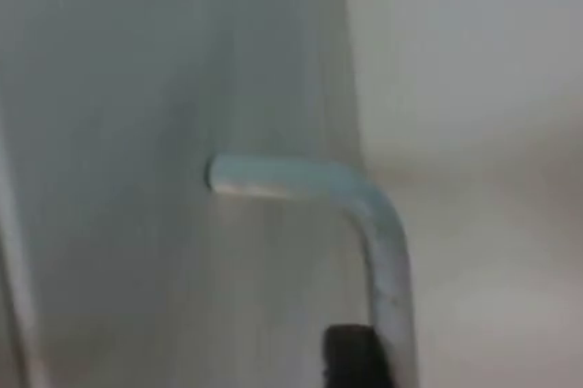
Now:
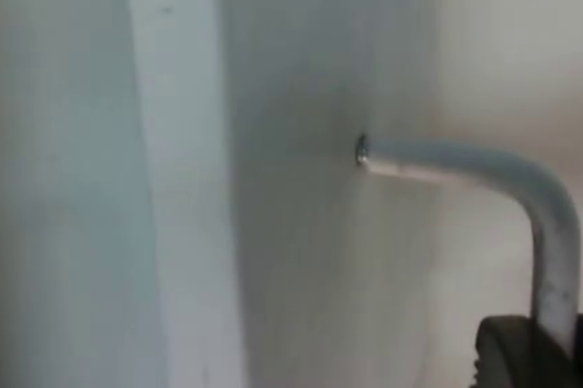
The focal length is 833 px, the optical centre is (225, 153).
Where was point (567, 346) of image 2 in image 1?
on the gripper
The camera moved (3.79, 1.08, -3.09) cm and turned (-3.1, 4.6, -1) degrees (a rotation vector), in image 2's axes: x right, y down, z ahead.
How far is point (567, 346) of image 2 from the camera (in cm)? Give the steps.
Match in image 1: it moves with the camera, so can't triangulate
Estimated depth ≈ 11.0 cm
